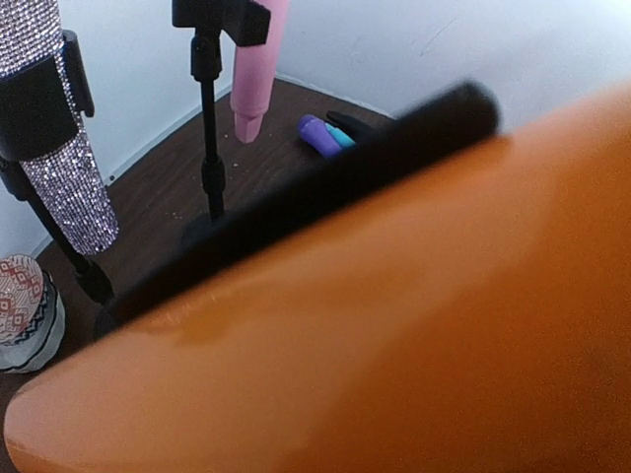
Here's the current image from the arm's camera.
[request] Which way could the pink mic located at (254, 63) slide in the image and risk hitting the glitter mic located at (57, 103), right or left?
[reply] Left
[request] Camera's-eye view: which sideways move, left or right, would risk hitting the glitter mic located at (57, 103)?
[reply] Left
